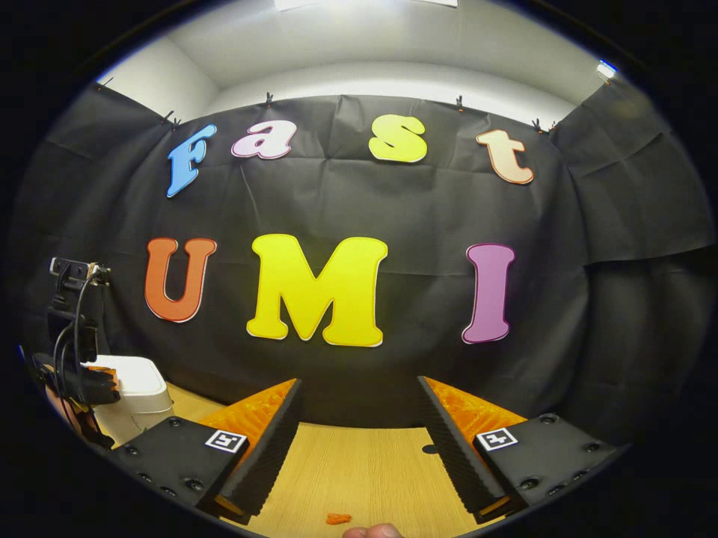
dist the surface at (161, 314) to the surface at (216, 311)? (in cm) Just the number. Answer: 24.8
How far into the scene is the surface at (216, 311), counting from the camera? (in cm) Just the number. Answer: 58.7
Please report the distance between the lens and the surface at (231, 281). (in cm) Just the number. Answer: 60.3
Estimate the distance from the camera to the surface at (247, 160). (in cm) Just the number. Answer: 68.2
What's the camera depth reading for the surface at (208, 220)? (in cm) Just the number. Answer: 63.8
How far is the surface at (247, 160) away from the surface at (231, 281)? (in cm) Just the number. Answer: 47.2
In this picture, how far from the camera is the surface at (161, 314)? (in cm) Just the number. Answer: 57.4
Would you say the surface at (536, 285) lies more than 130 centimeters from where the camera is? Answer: No.
